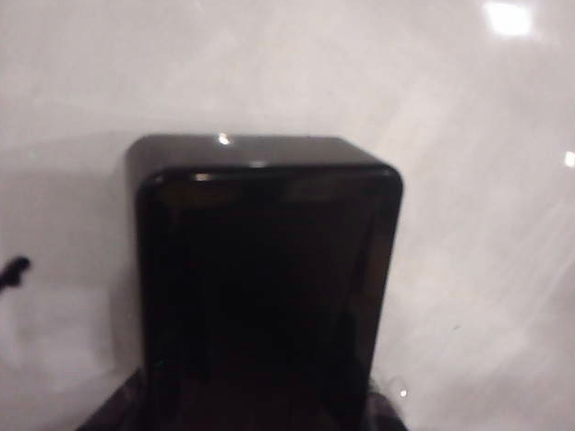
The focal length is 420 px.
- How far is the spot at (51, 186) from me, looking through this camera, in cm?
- 8.9 cm.
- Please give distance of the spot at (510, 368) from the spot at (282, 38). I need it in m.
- 0.130 m.
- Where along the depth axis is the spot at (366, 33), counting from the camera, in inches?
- 3.6 in.
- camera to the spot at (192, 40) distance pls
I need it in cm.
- 8.3 cm.
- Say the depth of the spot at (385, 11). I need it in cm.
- 9.0 cm.
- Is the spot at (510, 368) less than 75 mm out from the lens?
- No.
